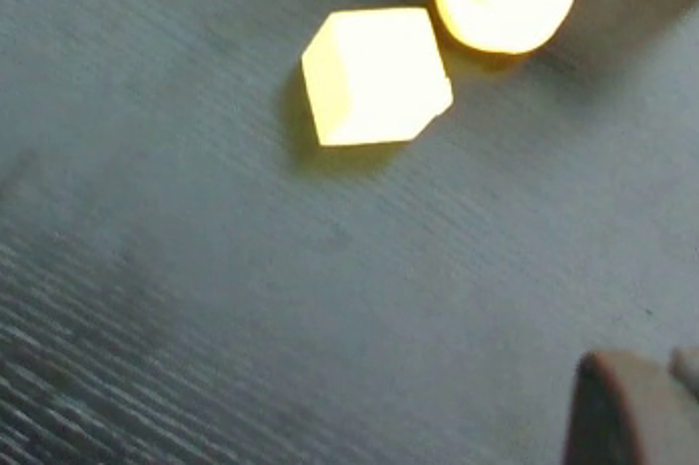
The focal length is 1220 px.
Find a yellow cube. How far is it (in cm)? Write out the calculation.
Location: (375, 77)
Edges: (307, 80), (444, 71)
Size in pixels = √((444 - 307)² + (80 - 71)²) = 137 px
True size ≈ 4.9 cm
Depth = focal length × true size / size in pixels = 1220 × 4.9 / 137 = 43.6 cm
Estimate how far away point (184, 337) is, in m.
0.397
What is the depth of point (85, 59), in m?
0.429
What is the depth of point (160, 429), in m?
0.384
